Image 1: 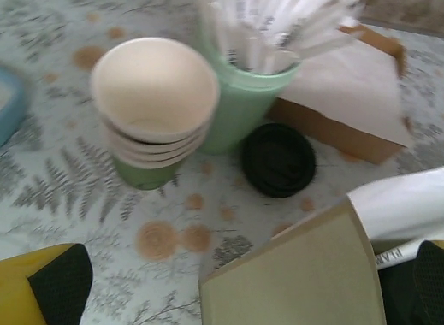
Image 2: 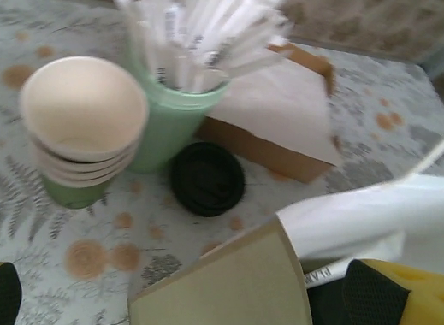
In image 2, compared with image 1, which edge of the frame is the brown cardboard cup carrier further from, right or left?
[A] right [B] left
A
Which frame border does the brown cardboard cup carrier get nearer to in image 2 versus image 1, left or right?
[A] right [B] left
B
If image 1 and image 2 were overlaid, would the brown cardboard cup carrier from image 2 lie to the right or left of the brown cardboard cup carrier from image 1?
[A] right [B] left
B
